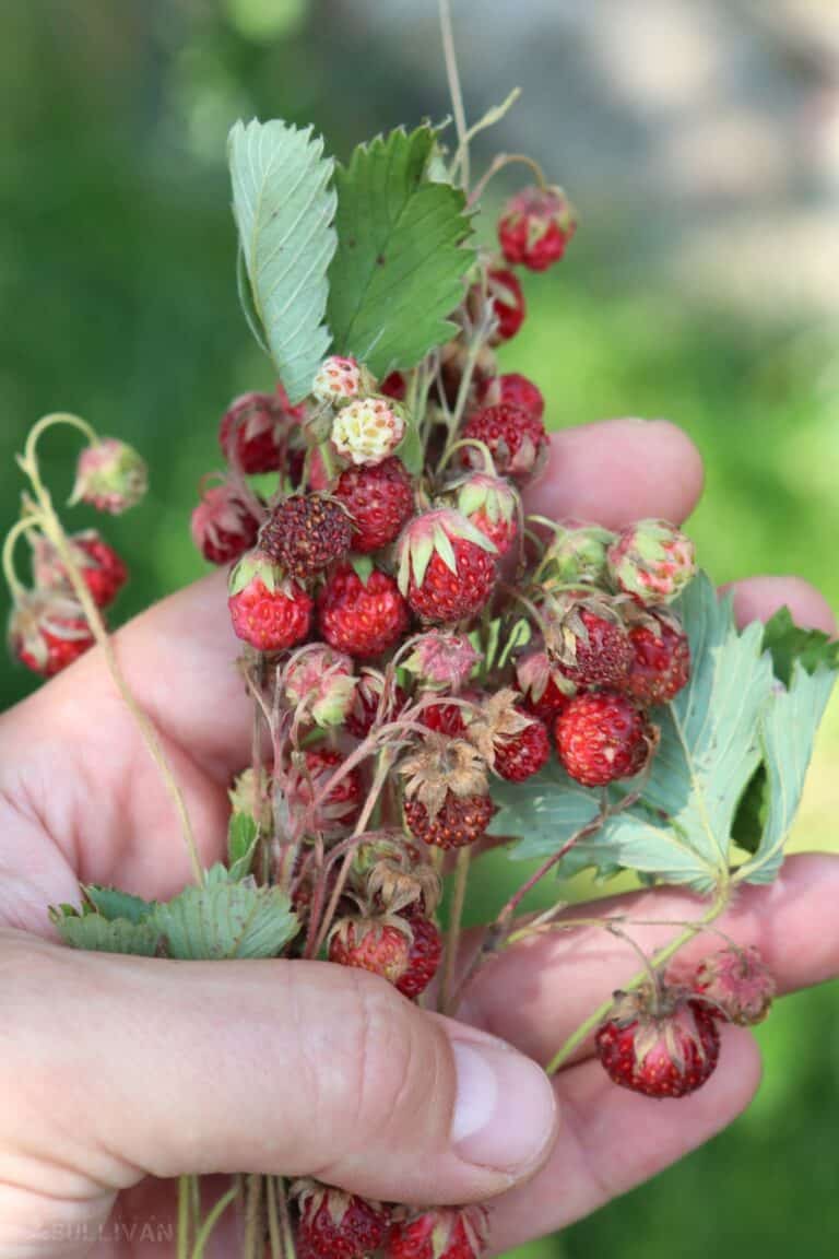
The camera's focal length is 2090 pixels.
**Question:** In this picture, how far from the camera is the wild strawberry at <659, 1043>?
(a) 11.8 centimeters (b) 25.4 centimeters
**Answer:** b

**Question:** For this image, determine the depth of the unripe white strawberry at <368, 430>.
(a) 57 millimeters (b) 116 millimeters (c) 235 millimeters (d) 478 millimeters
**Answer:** c

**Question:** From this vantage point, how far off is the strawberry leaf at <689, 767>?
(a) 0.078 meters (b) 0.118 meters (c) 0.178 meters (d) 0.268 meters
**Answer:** d

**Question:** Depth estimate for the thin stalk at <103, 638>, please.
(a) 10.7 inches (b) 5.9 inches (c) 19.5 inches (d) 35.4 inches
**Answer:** a

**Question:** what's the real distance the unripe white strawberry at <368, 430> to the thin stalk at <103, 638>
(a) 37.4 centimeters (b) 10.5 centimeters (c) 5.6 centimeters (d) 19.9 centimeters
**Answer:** c

